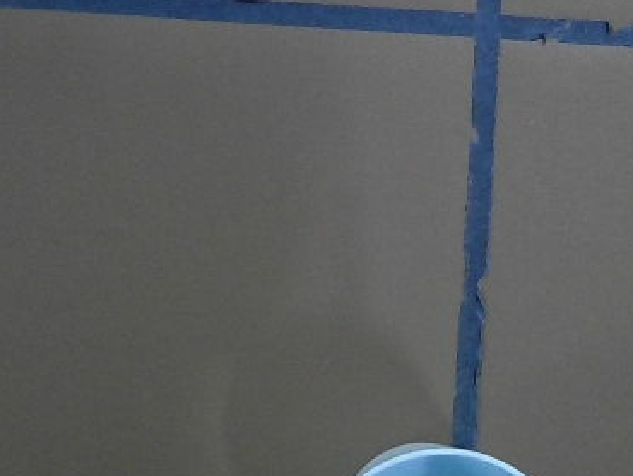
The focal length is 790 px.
<question>What depth would a depth sensor at the camera report for the spot at pixel <2, 187>? Answer in m. Number only.</question>
<answer>0.315</answer>
<question>Distance, the spot at pixel <286, 422> to the spot at pixel <2, 187>? Answer in m. Number only.</question>
<answer>0.143</answer>
<question>What is the Euclidean distance between the spot at pixel <271, 334> and the spot at pixel <584, 447>? Answer in m. Number only.</question>
<answer>0.127</answer>
<question>Could you tell me how far apart the spot at pixel <372, 279> and the spot at pixel <48, 119> really are? Answer in m. Number only.</question>
<answer>0.141</answer>
<question>Quick one: depth of the spot at pixel <584, 447>? Answer in m. Number only.</question>
<answer>0.293</answer>
